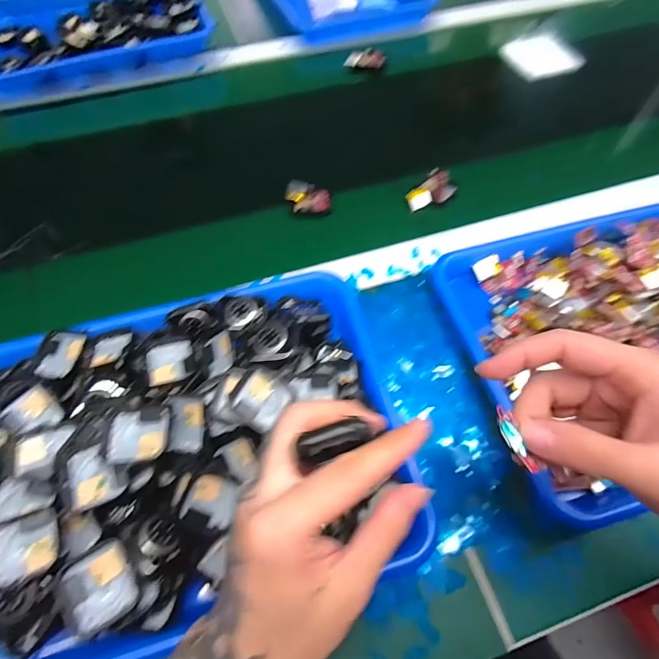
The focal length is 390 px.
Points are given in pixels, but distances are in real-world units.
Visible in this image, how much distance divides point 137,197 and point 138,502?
1.083m

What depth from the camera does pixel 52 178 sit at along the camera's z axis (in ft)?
3.172

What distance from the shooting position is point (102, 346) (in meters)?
0.318

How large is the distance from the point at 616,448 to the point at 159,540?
0.258m

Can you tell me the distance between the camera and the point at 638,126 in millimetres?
1031

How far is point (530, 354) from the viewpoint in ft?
0.673

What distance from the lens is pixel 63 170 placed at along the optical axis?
975 mm

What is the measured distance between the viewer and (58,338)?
0.325 m

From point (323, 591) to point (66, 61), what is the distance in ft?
2.233

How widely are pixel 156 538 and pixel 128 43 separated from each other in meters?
0.640

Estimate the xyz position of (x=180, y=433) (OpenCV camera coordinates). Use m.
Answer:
(-0.102, 0.071, 0.265)

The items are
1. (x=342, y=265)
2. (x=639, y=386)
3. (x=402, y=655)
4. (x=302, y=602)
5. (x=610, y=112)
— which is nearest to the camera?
(x=302, y=602)

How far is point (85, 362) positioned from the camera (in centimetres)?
31.1

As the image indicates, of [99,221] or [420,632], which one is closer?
[420,632]

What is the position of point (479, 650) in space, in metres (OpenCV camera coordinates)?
(0.101, 0.216, 0.262)

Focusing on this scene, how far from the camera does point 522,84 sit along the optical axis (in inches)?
69.06

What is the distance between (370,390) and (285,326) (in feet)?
0.285

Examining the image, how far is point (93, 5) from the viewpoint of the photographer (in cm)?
59.9

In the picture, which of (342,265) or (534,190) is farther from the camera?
(534,190)

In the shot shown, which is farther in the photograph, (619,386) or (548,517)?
(548,517)

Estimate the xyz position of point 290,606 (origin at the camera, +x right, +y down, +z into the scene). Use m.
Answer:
(-0.016, 0.114, 0.159)

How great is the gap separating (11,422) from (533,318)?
431 mm

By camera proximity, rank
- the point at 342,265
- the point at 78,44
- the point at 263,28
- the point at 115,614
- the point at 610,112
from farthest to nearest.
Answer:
the point at 610,112 > the point at 263,28 > the point at 78,44 > the point at 342,265 > the point at 115,614
